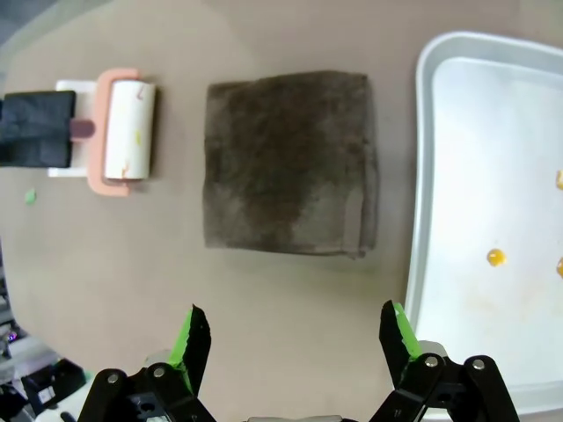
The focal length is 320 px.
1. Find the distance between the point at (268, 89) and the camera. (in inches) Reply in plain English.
From where the picture was taken, the point at (268, 89) is about 11.1 inches away.
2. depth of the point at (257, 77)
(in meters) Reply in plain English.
The point at (257, 77) appears at a camera distance of 0.297 meters.
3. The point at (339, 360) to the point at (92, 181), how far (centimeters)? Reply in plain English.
The actual distance between the point at (339, 360) and the point at (92, 181) is close to 31.4 centimeters.
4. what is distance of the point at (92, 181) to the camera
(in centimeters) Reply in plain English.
In this image, the depth of the point at (92, 181) is roughly 29.7 centimeters.
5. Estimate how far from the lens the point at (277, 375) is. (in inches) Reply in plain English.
The point at (277, 375) lies at roughly 12.7 inches from the camera.
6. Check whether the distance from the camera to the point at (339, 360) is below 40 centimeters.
Yes.
